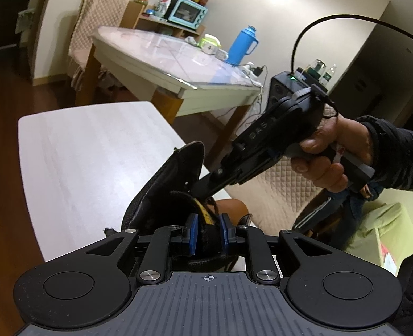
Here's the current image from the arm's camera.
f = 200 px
Input: Tell me the distance between the camera and the blue flask at (240, 46). Round it. Say it as you would aloud.
Output: One hundred twenty-one centimetres
Input: How far is the spot at pixel (76, 26) from the larger table at (180, 65)? Round it. Say it as you would aloud.
Output: One hundred thirteen centimetres
Input: Does the larger table at (180, 65) lie beyond 100 centimetres of the camera? Answer yes or no.
Output: No
Input: Give me the depth of the spot at pixel (109, 121). Round it. Say it as you would aloud.
Output: Forty-two centimetres
Input: what depth is the spot at pixel (76, 26) at
Round it. Say it as you would aloud.
Output: Ninety-eight centimetres
Input: From the camera's point of view, is the spot at pixel (297, 111) or the spot at pixel (231, 250) farther away?
Output: The spot at pixel (297, 111)
Input: Distance between the spot at pixel (72, 115) and the blue flask at (240, 46) please
Round it. Say it as you would aloud.
Output: One hundred twenty-five centimetres
Input: Quick one: depth of the spot at pixel (137, 4)? Round it. Say it as you would aloud.
Output: One hundred sixteen centimetres
